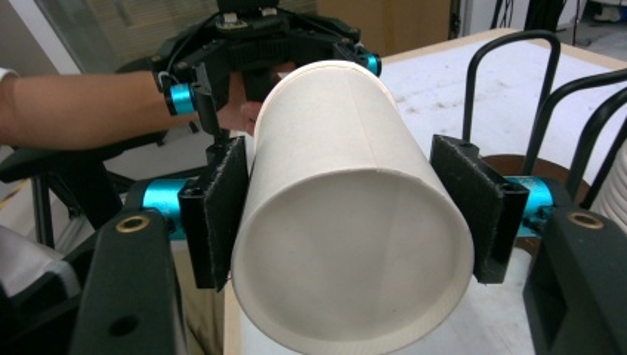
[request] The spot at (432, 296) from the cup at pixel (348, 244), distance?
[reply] 2.7 cm
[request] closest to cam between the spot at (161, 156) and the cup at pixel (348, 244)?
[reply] the cup at pixel (348, 244)
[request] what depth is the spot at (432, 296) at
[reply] 8.0 cm
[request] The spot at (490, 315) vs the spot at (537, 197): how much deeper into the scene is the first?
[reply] 12.7 cm
